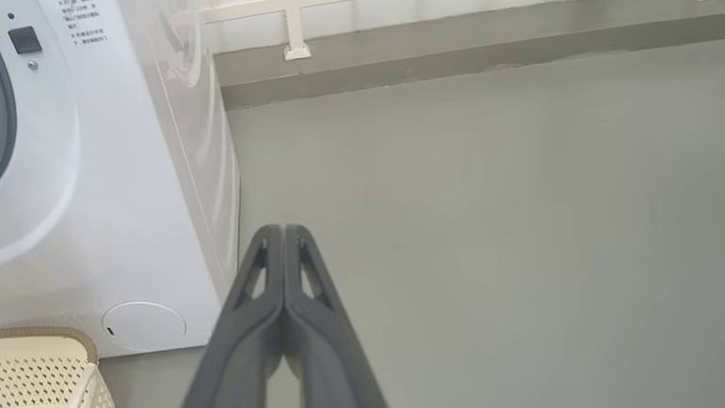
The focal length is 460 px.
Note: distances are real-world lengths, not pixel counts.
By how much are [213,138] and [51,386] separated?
37.8cm

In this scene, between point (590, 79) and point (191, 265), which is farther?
point (590, 79)

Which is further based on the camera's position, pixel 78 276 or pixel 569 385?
pixel 569 385

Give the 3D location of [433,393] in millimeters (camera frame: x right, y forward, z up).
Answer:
(74, 553, -209)

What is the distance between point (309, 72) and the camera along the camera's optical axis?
1.057 meters

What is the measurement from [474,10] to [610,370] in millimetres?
972

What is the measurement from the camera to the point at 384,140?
94.2 centimetres

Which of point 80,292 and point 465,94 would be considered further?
point 465,94

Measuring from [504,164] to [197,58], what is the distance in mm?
559

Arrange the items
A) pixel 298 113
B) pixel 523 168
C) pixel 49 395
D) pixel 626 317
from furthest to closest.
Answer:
pixel 298 113 > pixel 523 168 > pixel 626 317 > pixel 49 395

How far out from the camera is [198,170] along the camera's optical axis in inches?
19.85

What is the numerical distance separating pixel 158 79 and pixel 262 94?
69.4 cm

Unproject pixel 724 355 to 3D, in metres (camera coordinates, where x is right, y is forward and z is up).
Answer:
(0.387, 0.582, -0.163)

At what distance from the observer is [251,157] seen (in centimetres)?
92.1

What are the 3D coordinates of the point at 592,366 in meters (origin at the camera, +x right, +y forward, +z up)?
(0.249, 0.580, -0.178)

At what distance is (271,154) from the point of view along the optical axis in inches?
36.32

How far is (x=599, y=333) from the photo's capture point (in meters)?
0.610

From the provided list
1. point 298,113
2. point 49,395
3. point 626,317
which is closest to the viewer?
point 49,395

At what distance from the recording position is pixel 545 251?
71.0 centimetres

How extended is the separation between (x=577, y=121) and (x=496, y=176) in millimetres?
238

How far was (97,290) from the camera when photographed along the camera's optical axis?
1.584 feet

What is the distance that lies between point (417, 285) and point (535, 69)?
696mm

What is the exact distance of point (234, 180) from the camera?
76.3cm
